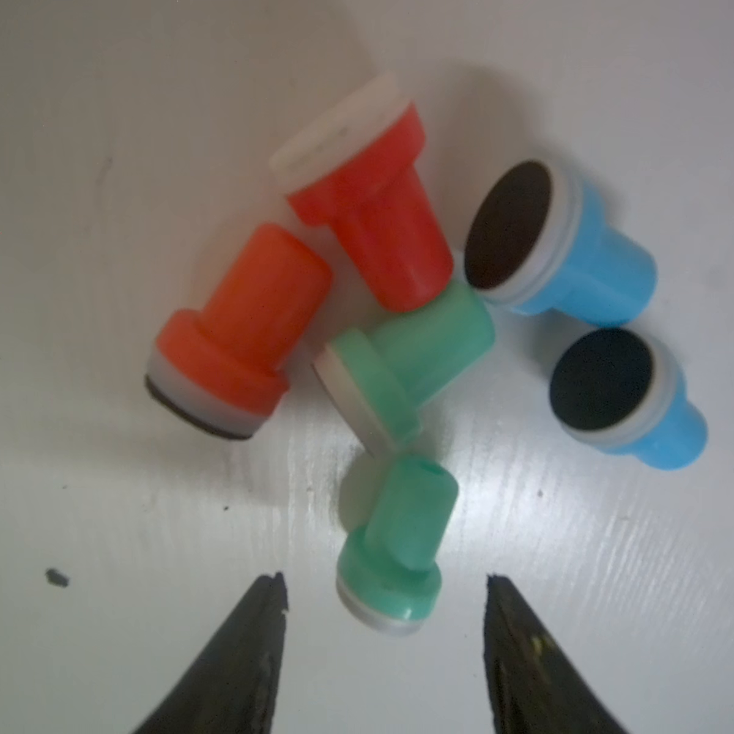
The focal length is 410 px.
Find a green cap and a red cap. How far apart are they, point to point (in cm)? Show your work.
Green cap: pixel (388, 572), depth ≈ 9.8 cm
Red cap: pixel (221, 347), depth ≈ 7.4 cm
Gap across the image ≈ 5.8 cm
Depth gap = 9.8 - 7.4 = 2.4 cm
Distance = √(gap across the image² + depth gap²) = √(5.8² + 2.4²) = 6.3 cm
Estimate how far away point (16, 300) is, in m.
0.089
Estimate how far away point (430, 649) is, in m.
0.136
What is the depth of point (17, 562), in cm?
11.0
